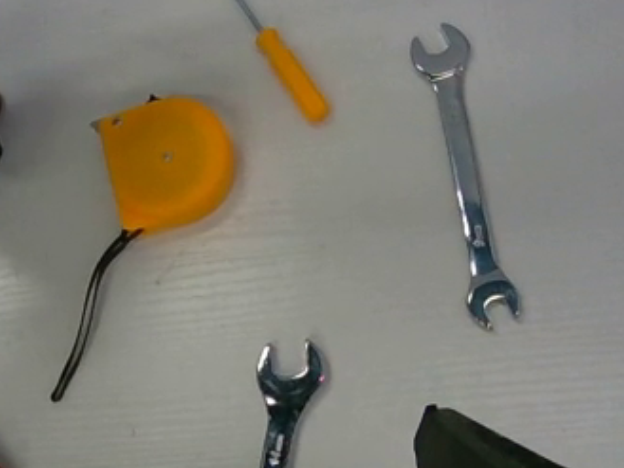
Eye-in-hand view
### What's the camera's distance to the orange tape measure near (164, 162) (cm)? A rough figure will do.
Roughly 33 cm

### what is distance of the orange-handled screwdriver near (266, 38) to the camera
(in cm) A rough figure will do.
Roughly 35 cm

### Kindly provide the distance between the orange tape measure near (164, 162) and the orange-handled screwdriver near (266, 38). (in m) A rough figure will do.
Roughly 0.08 m

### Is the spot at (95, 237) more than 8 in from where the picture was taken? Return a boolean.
True

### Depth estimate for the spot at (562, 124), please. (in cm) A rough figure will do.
Roughly 34 cm

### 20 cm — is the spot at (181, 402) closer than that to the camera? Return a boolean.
False

